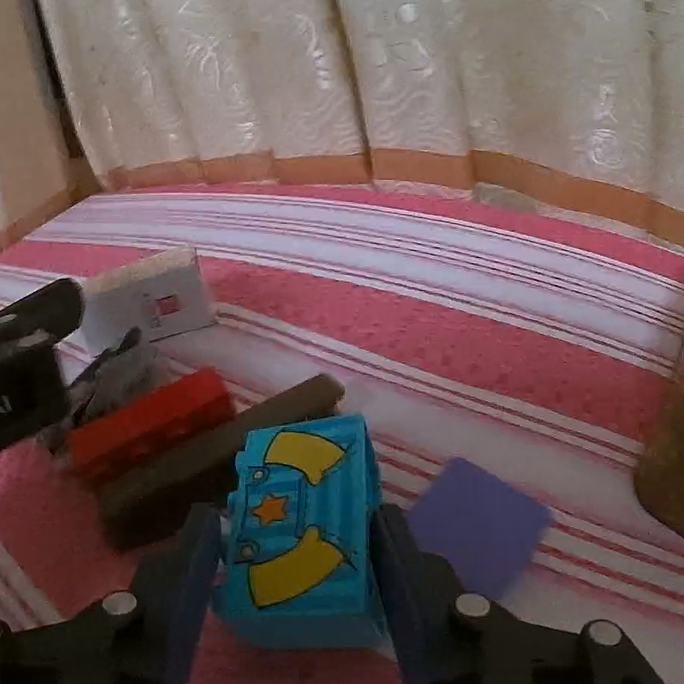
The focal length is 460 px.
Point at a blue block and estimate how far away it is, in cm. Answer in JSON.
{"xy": [302, 526], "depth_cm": 10.8}
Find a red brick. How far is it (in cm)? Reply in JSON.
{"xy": [153, 427], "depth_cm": 15.6}
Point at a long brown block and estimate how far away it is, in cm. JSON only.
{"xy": [213, 454], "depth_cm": 15.1}
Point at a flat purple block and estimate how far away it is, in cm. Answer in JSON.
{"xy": [480, 526], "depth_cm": 12.3}
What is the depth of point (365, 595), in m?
0.095
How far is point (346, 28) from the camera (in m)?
0.265
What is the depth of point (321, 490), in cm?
11.4
